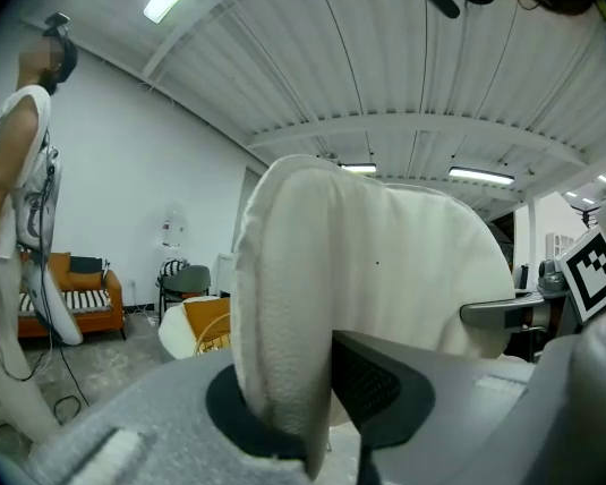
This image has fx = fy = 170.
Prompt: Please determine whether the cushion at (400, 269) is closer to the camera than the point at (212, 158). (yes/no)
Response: Yes.

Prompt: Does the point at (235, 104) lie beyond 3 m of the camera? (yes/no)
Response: No.

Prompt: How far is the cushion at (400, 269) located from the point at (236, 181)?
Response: Roughly 3.06 m.

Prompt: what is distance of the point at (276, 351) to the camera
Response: Around 0.07 m.

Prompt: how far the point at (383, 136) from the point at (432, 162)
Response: The distance is about 1.06 m.

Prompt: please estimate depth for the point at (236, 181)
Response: I'd estimate 2.75 m.

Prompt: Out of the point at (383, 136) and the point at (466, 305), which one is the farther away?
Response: I'd go with the point at (383, 136).

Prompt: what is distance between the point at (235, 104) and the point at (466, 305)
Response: About 2.82 m, straight-line.

